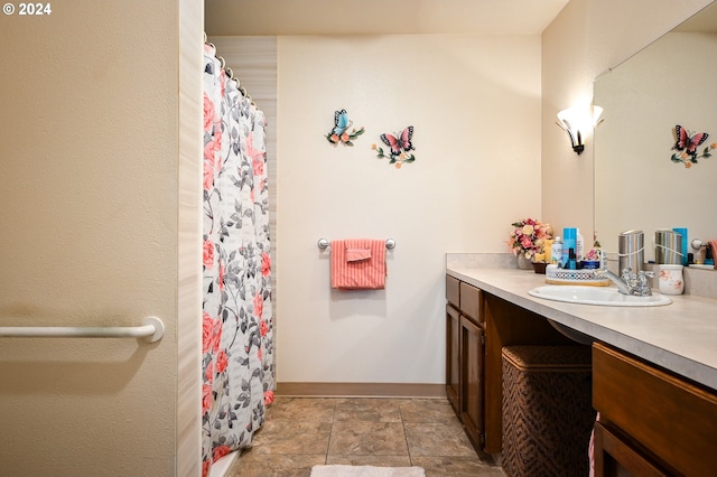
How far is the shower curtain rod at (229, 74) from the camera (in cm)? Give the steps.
Edge pixels: (204, 34), (254, 105)
True span ≈ 41.3 cm
Span in pixels = √((254 - 204)² + (105 - 34)²) = 87 px
Focal length ≈ 390 px
Distance from the camera = focal length × true span / span in pixels = 390 × 41.3 / 87 = 185.1 cm
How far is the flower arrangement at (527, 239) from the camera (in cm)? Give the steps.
Edge pixels: (511, 225), (553, 236)
True span ≈ 26.2 cm
Span in pixels = √((553 - 511)² + (236 - 225)²) = 43 px
Distance from the camera = focal length × true span / span in pixels = 390 × 26.2 / 43 = 237.6 cm
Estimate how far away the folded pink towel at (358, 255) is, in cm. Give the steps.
Edge pixels: (345, 255), (371, 255)
True span ≈ 16.2 cm
Span in pixels = 371 - 345 = 26 px
Distance from the camera = focal length × true span / span in pixels = 390 × 16.2 / 26 = 243.0 cm
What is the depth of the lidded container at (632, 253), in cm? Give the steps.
Edge pixels: (633, 229), (633, 274)
True span ≈ 17.7 cm
Span in pixels = 274 - 229 = 45 px
Distance from the camera = focal length × true span / span in pixels = 390 × 17.7 / 45 = 153.4 cm
